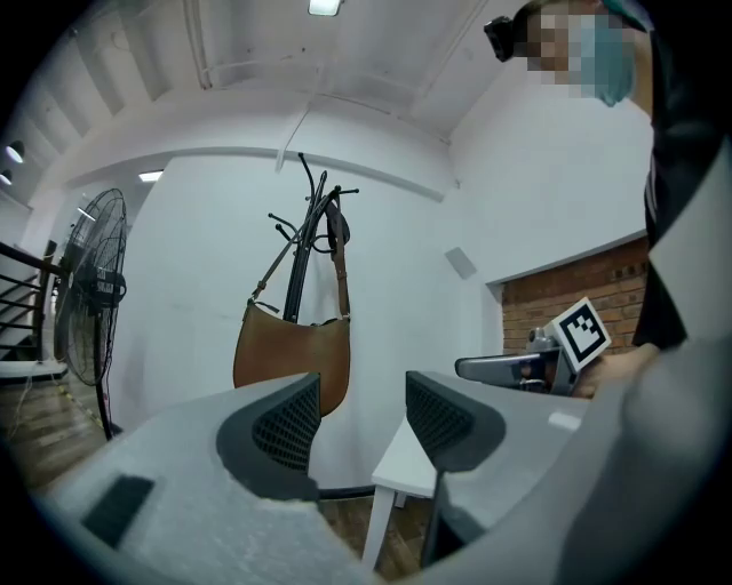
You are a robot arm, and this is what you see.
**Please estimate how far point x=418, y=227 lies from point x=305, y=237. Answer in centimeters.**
83.9

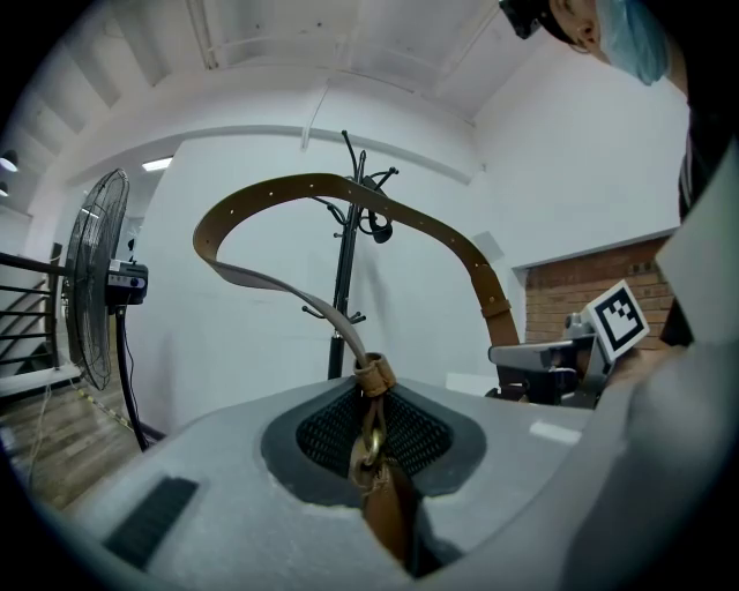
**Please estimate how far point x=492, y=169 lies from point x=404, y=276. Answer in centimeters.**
127.8

